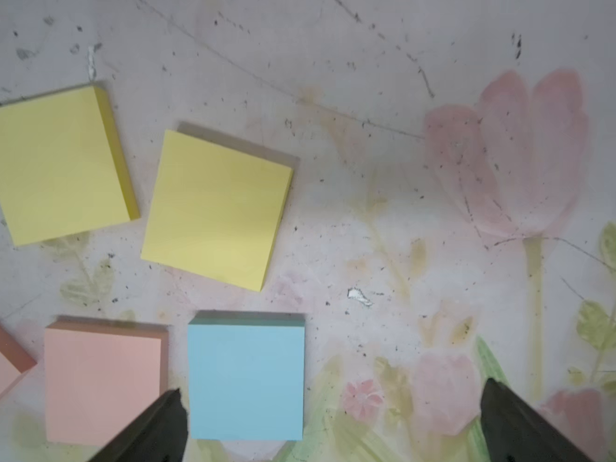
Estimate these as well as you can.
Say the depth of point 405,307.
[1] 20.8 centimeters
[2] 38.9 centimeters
[1]

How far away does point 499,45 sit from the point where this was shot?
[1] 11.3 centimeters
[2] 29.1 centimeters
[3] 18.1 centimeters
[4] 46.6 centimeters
[3]

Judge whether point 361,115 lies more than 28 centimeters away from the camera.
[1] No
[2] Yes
[1]

